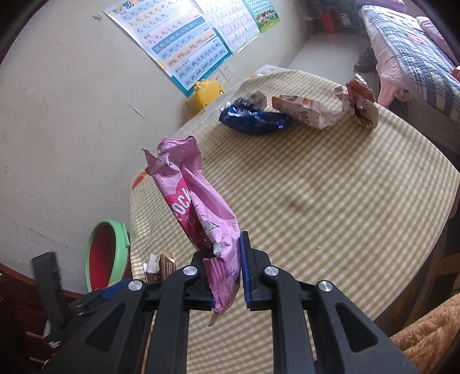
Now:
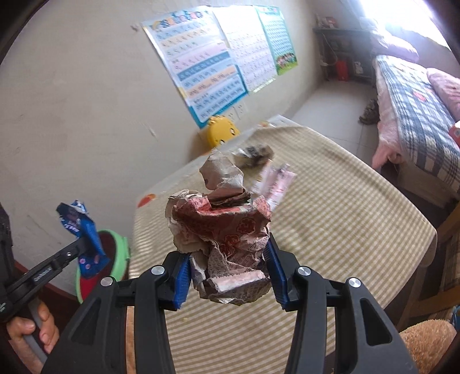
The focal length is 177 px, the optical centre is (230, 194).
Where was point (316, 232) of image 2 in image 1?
[330, 180]
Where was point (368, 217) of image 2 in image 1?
[387, 157]
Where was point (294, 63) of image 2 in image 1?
[276, 20]
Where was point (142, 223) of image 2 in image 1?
[137, 205]
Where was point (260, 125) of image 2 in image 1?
[247, 78]
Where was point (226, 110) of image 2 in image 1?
[211, 74]
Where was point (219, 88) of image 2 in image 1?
[200, 53]
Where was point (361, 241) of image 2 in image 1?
[385, 187]
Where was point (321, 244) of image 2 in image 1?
[338, 194]
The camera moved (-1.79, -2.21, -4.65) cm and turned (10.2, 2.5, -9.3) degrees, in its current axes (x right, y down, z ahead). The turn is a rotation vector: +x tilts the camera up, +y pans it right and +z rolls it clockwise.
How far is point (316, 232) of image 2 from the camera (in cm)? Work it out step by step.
In image 1: (330, 180)
Lens distortion: too large to triangulate
Depth ~ 24.9 cm
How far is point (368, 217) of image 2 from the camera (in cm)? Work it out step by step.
In image 1: (387, 157)
Lens distortion: too large to triangulate
Depth ~ 22.3 cm
